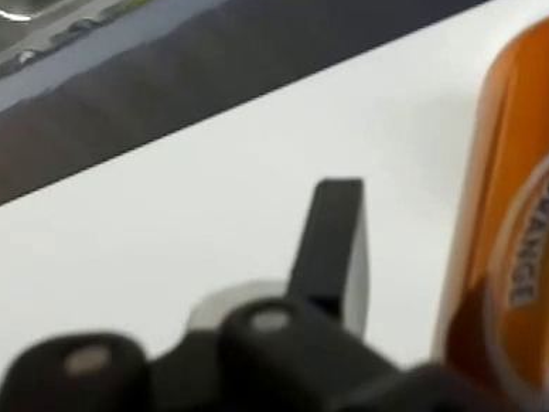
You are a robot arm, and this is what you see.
- Of the two, the spot at pixel (518, 201) and the spot at pixel (208, 163), which one is farther back? Answer in JSON.
- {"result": "spot at pixel (208, 163)"}
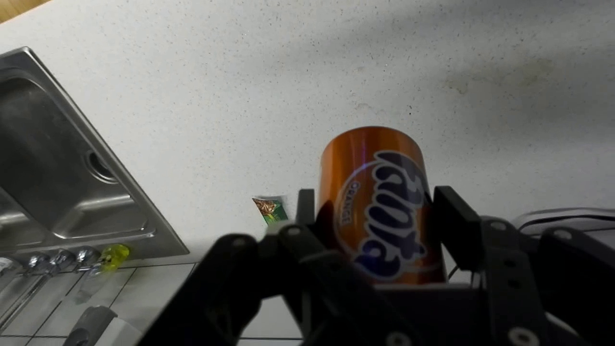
- Of the two, the counter at (216, 120) and the spot at pixel (416, 263), which one is farther back? Answer in JSON.
- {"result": "counter at (216, 120)"}
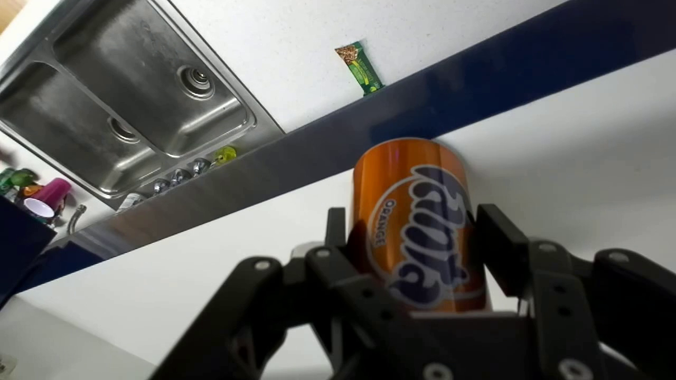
- Of the two, the spot at pixel (350, 64) and the can at (404, 174), which one is farther back? Answer in JSON.
- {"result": "spot at pixel (350, 64)"}
